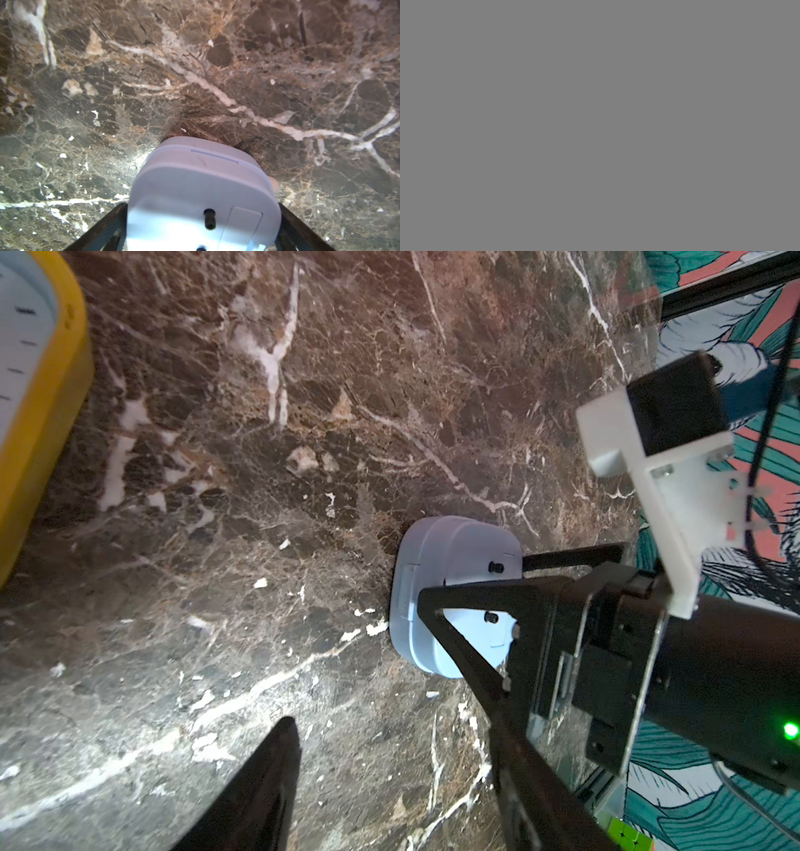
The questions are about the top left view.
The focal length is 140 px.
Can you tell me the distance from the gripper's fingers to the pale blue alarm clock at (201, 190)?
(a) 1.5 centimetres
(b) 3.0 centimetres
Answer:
b
